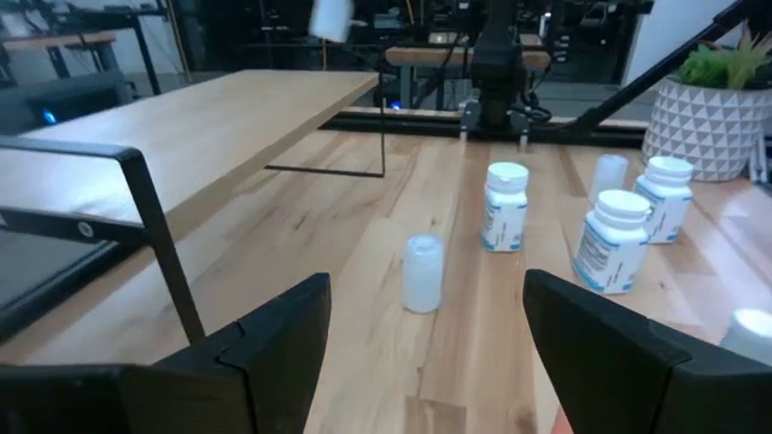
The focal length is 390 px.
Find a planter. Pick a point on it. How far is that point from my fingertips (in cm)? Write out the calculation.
Where the fingertips would meet: at (426, 290), depth: about 11.0 cm
Planter: at (706, 130), depth: about 52.3 cm
Ahead = object depth - fingertip depth = 52.3 - 11.0 = 41.3 cm
Right of the fingertips: about 41.8 cm
Down from the fingertips: about -14.2 cm
Straight-line distance = sqrt(ahead^2 + right^2 + down^2) = sqrt(41.3^2 + 41.8^2 + (-14.2)^2) = 60.5 cm
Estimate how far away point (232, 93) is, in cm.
41.0
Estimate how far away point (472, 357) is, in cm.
29.0
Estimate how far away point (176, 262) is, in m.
0.185
